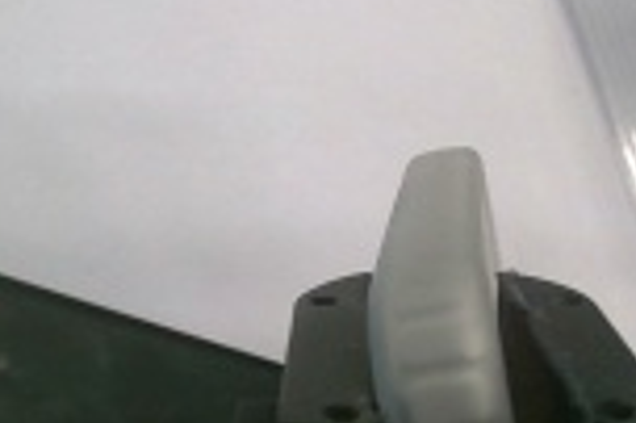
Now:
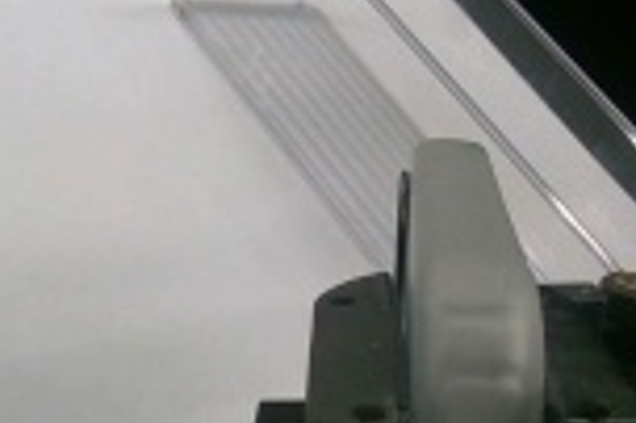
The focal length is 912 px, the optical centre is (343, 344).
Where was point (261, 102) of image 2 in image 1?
[572, 14]
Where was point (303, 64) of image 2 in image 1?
out of view
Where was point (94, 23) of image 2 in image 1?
out of view
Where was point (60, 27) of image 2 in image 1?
out of view
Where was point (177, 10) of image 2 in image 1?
out of view
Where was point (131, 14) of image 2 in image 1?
out of view
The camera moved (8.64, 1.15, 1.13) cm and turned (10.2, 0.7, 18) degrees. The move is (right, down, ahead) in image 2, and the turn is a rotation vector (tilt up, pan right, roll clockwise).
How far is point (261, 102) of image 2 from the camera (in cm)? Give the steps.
Match in image 1: (572, 14)
Lens distortion: small
With the camera's turn undone = (572, 14) rotated by (-10.2, -0.7, -18) degrees = (466, 137)
Parallax in x = 466 - 261 = 205 px
Pixels from centre = 466 - 343 = 123 px
Depth = (focal length × move right - pixels from centre × move ahead) / parallax = (912 × 8.64 - 123 × 1.13) / 205 = (7879.68 - 138.99) / 205 = 7740.69 / 205 = 37.8 cm
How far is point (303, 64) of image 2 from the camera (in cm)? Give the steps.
Match in image 1: out of view, so can't triangulate
Depth ≈ 40.8 cm
